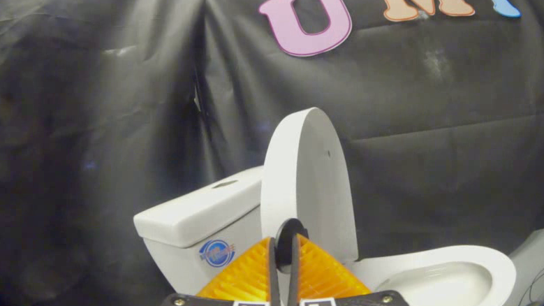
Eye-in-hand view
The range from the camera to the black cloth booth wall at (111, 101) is 457 millimeters.
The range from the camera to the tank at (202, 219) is 230 millimeters.
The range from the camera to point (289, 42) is 710 millimeters.
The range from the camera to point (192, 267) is 215 millimeters.
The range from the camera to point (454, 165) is 508 millimeters.
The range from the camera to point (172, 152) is 574 millimeters.
